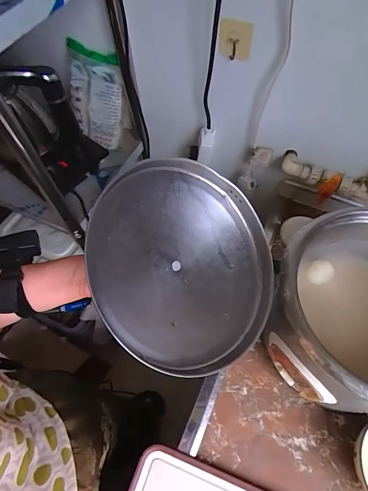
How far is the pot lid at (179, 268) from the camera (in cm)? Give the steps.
Endpoints: (179, 158), (179, 377)
Physical size ≈ 26.3 cm
Apparent size = 377 − 158 = 219 px
Focal length ≈ 300 px
Depth = focal length × physical size ÷ apparent size = 300 × 26.3 ÷ 219 = 36.0 cm
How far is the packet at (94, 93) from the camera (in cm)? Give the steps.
Endpoints: (67, 37), (114, 149)
Physical size ≈ 27.9 cm
Apparent size = √((114 − 67)² + (149 − 37)²) = 121 px
Depth = focal length × physical size ÷ apparent size = 300 × 27.9 ÷ 121 = 69.2 cm
